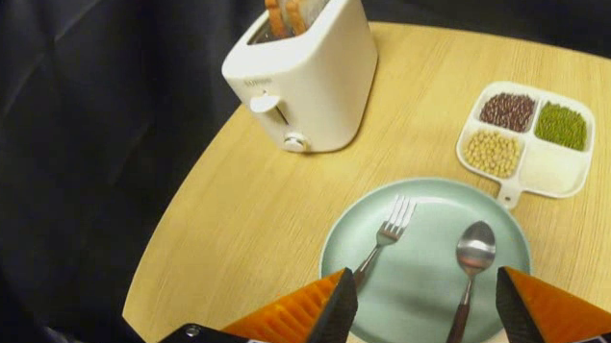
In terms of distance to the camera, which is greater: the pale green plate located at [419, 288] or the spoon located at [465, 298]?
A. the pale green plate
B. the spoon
A
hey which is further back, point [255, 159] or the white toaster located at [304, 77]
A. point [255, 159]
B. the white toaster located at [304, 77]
A
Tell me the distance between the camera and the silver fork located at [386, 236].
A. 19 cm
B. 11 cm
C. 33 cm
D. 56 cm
C
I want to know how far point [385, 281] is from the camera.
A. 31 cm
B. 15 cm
A
